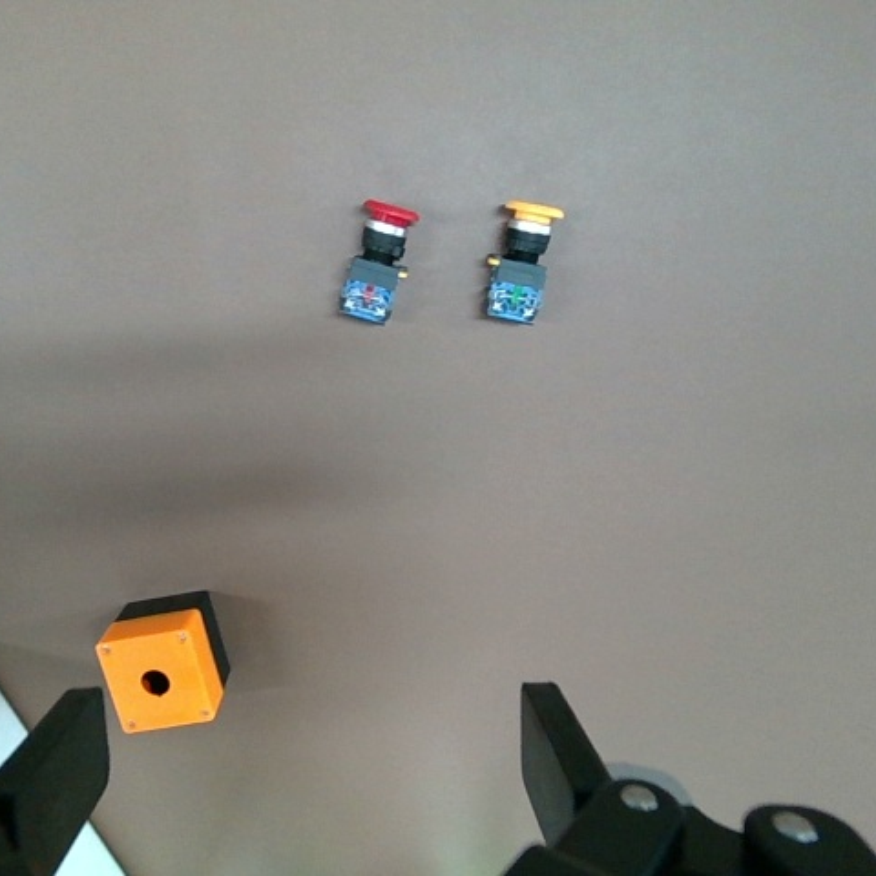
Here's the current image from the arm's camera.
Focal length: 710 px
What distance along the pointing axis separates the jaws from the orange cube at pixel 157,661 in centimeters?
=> 33.7
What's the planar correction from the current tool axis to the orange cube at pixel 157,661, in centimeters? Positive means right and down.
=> [-13.3, +14.1]
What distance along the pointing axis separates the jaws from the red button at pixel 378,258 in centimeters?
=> 32.9
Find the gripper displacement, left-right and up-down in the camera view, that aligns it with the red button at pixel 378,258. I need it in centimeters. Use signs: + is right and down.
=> [+2.6, -14.5]
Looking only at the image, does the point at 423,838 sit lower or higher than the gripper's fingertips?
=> lower
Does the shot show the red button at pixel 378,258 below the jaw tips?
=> no
